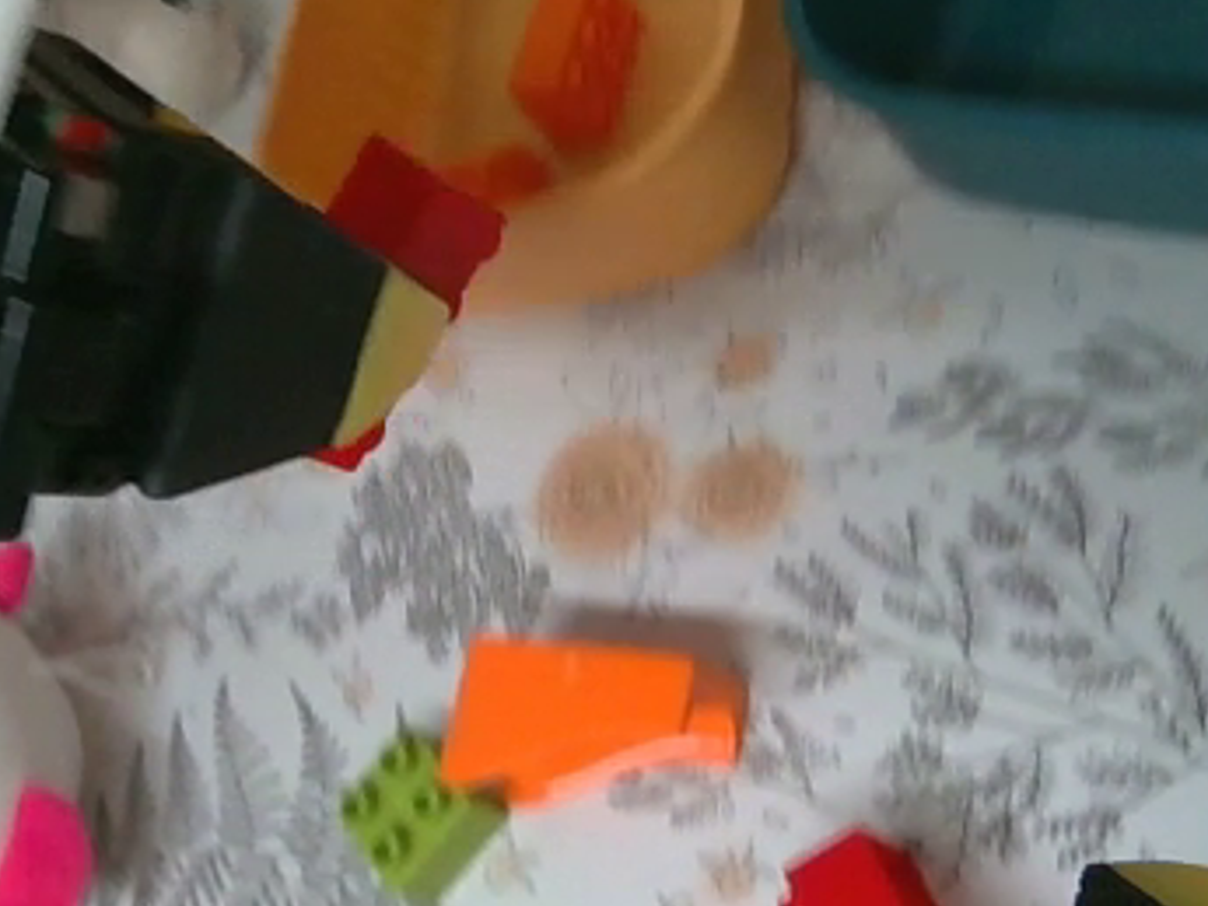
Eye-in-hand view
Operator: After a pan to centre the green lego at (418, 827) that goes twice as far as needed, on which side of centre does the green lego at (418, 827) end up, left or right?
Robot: Right
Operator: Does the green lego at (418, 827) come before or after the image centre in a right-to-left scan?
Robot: After
